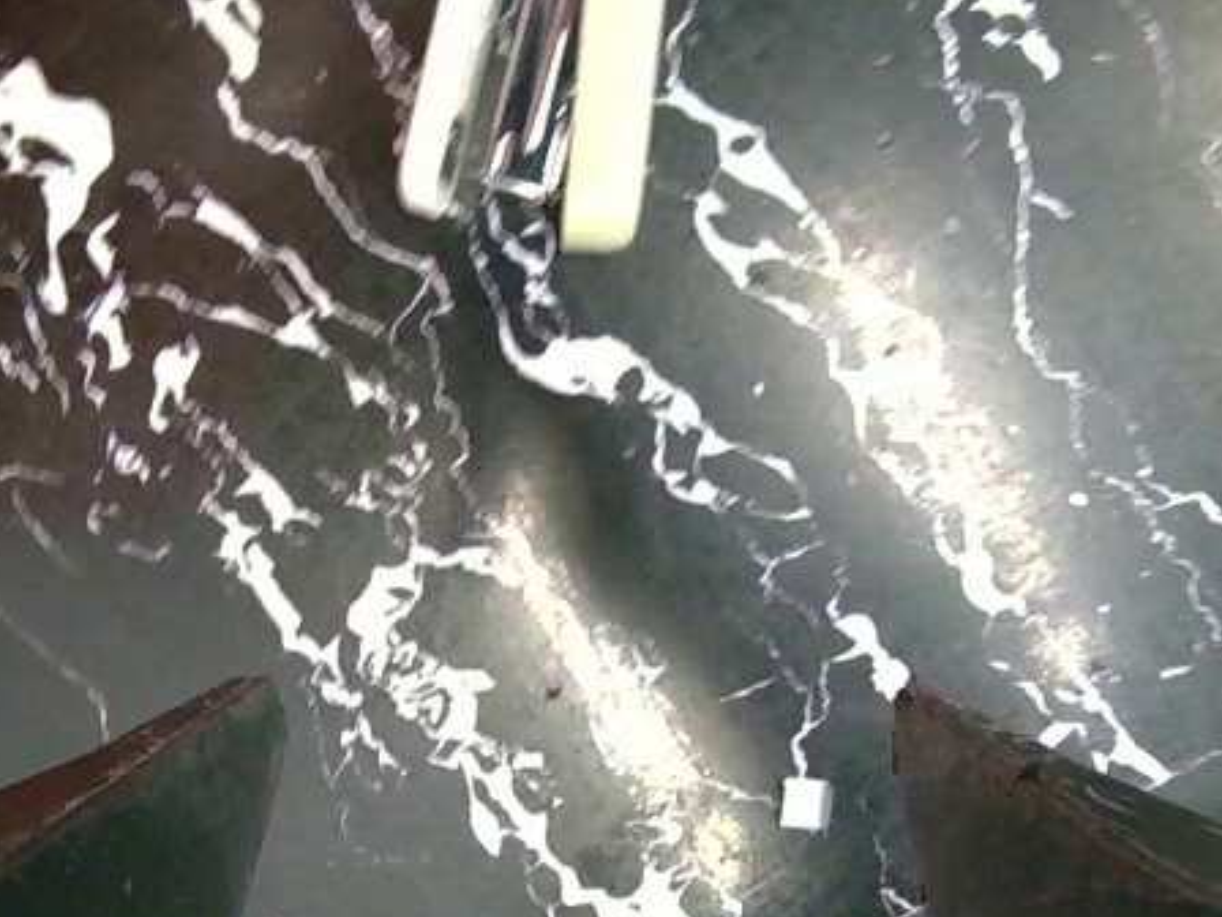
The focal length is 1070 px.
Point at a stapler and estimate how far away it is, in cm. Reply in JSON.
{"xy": [538, 80], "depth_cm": 22.6}
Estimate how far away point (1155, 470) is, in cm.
26.5
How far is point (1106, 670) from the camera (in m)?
0.277
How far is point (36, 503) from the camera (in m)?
0.275
